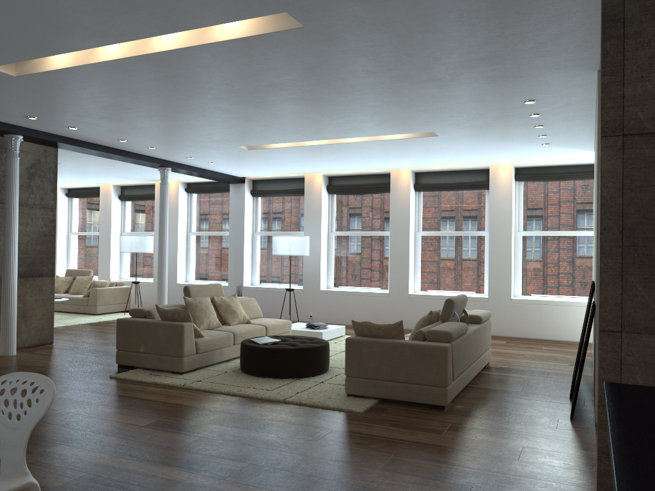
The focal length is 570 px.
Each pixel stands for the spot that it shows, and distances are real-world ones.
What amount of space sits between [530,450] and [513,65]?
10.0 feet

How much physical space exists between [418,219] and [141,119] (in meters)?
5.80

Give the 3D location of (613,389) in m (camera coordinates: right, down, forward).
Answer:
(1.01, 0.51, 2.01)

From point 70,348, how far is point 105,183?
6.56 m

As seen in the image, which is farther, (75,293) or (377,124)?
(75,293)

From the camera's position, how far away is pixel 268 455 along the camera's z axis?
12.8ft

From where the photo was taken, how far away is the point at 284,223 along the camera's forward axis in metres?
12.2

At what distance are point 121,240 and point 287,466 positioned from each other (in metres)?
9.43

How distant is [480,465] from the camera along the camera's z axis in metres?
3.80

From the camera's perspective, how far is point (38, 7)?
3.75 meters

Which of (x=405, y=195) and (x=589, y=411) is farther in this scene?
(x=405, y=195)

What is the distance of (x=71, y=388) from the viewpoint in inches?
225

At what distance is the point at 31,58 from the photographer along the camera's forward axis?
476cm

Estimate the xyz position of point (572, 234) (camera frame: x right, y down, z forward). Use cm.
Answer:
(423, -19, 978)

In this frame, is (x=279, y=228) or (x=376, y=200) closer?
(x=376, y=200)

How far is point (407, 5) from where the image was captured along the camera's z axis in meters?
3.63

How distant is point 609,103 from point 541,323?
7.35 meters

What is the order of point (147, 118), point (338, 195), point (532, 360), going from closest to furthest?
point (147, 118) → point (532, 360) → point (338, 195)

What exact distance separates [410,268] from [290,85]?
5.95 metres

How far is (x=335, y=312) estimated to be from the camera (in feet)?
37.0

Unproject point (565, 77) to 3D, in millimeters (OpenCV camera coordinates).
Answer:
(2108, -1490, 5033)

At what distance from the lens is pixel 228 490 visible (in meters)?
3.32

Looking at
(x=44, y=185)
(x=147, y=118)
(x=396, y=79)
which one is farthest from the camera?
(x=44, y=185)
